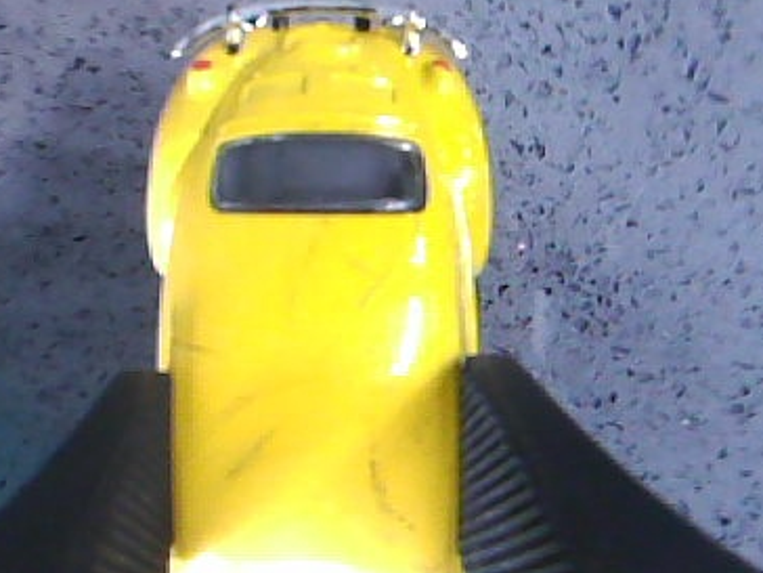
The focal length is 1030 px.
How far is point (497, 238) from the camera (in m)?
0.227
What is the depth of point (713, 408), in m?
0.216
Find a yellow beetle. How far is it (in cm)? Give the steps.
Location: (321, 181)
Endpoints: (160, 358), (462, 358)
Size in pixels = 462 - 160 = 302 px
Physical size ≈ 3.3 cm
Distance from the camera = focal length · physical size / size in pixels = 1030 · 3.3 / 302 = 11.3 cm
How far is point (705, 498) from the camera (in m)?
0.215
